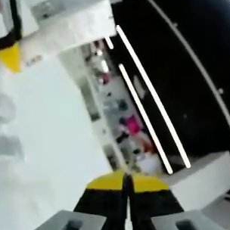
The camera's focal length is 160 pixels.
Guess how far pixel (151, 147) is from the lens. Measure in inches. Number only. 198.9
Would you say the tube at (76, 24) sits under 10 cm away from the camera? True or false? False
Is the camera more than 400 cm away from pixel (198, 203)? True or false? False
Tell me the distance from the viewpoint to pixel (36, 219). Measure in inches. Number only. 5.9
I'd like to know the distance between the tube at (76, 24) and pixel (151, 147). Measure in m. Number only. 5.164
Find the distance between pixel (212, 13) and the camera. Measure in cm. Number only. 186.5
